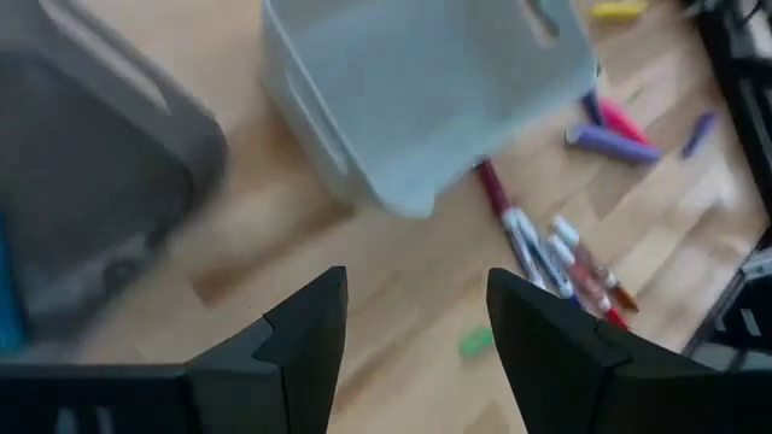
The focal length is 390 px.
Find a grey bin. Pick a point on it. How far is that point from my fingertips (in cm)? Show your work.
Where the fingertips would meet: pixel (424, 289), depth ≈ 11.0 cm
Grey bin: pixel (421, 98), depth ≈ 29.7 cm
Forward = object depth − fingertip depth = 29.7 − 11.0 = 18.7 cm
Right of the fingertips ≈ 1.5 cm
Down from the fingertips ≈ -11.3 cm
Total distance = √(forward² + right² + down²) = √(18.7² + 1.5² + (-11.3)²) = 21.9 cm
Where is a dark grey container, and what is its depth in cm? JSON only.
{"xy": [98, 192], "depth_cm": 20.7}
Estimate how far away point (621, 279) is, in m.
0.390
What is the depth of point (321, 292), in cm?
8.6
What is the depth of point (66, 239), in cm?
20.1
